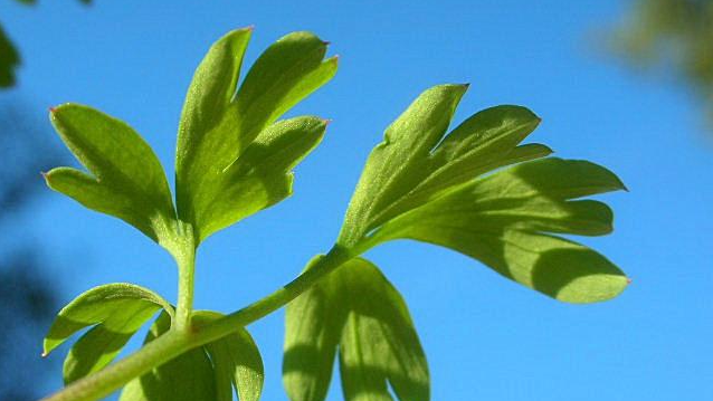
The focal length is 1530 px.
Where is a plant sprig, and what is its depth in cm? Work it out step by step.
Pixel: (386, 207)
Edges: (46, 180), (609, 229)
Span in pixels = sqrt((609 - 46)^2 + (229 - 180)^2) = 565 px
Actual span ≈ 4.8 cm
Depth = focal length * actual span / span in pixels = 1530 * 4.8 / 565 = 13.0 cm
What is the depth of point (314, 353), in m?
0.14
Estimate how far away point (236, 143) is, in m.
0.13
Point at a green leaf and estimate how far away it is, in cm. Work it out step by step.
Pixel: (485, 202)
Edges: (371, 153), (626, 278)
Span in pixels = sqrt((626 - 371)^2 + (278 - 153)^2) = 284 px
Actual span ≈ 2.4 cm
Depth = focal length * actual span / span in pixels = 1530 * 2.4 / 284 = 12.9 cm
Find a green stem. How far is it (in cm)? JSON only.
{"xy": [88, 392], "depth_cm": 11.4}
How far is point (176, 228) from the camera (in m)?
0.13
